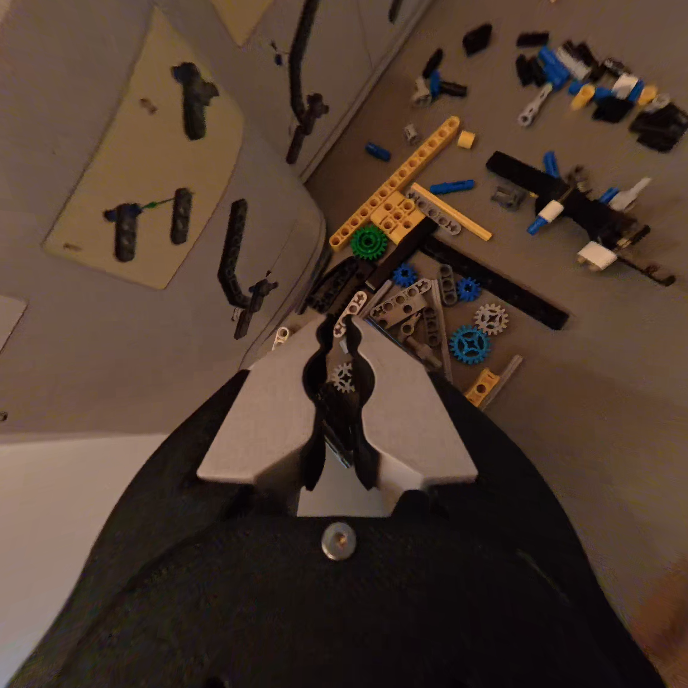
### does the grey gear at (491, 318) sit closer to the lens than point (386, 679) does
No.

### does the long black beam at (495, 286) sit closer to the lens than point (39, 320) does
No.

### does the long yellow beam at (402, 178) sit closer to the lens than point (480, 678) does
No.

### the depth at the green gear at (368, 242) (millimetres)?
175 mm.

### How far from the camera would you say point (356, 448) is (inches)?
Estimated at 6.3 in.

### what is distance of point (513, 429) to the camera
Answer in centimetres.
I'd say 15.8 cm.

